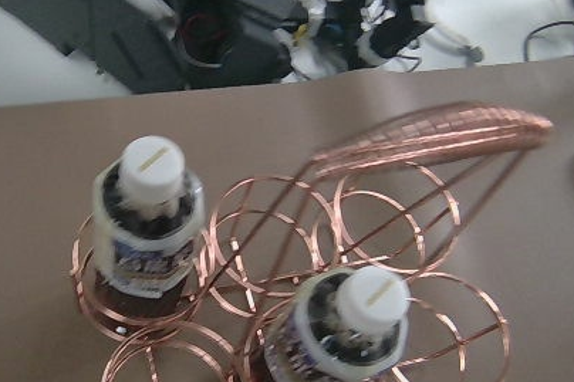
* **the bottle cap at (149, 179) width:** 3.5 cm
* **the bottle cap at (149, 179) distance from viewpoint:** 36.1 cm
